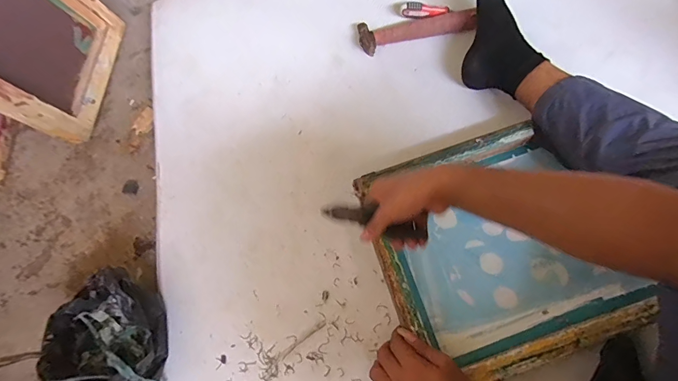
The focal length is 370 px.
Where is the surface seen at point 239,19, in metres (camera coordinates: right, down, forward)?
(-0.215, -0.370, 0.811)

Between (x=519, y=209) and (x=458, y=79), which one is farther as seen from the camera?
(x=458, y=79)

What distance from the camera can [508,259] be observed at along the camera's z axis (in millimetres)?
596

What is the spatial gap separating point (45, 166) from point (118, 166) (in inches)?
5.58

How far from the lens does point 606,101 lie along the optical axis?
53.9 centimetres

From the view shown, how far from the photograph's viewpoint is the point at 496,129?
2.139ft

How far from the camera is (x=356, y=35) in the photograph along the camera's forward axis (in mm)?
765

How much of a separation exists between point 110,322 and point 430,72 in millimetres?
678

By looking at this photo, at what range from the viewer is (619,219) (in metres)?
0.346

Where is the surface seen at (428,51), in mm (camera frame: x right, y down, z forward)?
(176, -272, 720)

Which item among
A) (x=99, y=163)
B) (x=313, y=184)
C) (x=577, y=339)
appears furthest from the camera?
(x=99, y=163)

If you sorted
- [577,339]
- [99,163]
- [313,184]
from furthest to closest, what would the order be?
[99,163] → [313,184] → [577,339]

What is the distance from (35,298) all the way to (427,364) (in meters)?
0.654

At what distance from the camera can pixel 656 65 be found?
0.744 meters

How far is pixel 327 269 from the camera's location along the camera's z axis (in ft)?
2.034

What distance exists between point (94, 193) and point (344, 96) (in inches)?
20.03

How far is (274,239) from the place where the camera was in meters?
0.641

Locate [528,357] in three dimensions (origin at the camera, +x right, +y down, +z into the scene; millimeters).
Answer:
(260, 228, 507)

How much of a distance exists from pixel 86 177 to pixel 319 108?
46.8cm

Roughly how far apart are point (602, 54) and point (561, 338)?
2.098ft

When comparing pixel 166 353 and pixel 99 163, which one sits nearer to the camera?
pixel 166 353

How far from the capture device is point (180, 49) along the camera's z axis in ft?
2.566
